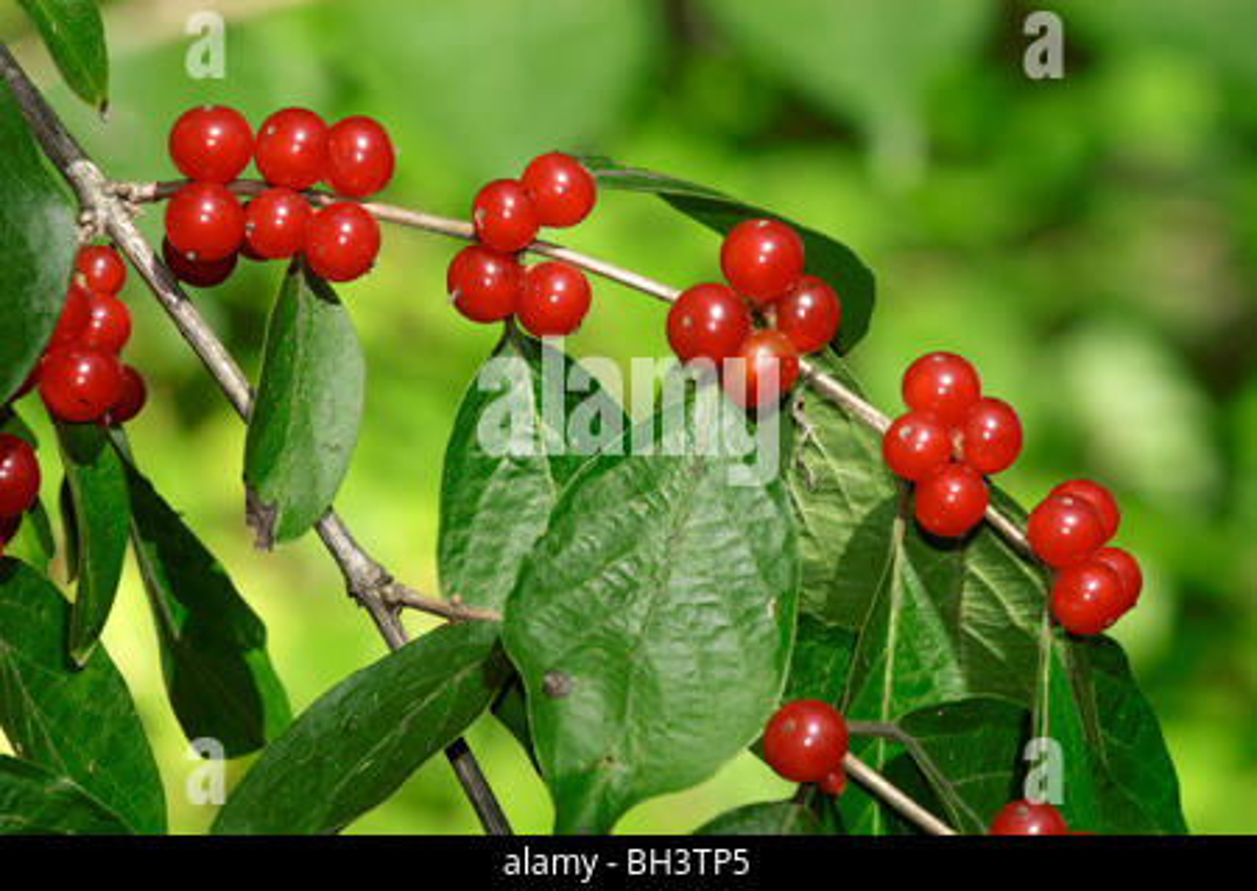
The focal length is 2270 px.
The dark green leaf located at (655, 610) is approximately two centimetres in width.
